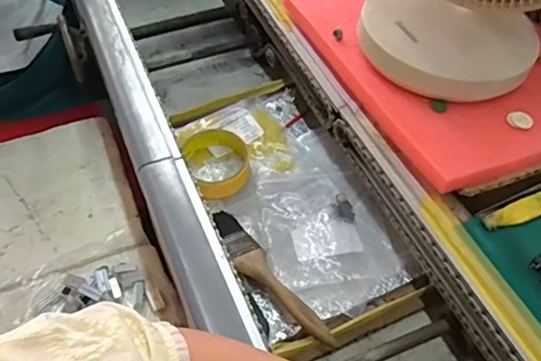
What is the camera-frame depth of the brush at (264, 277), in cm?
56.6
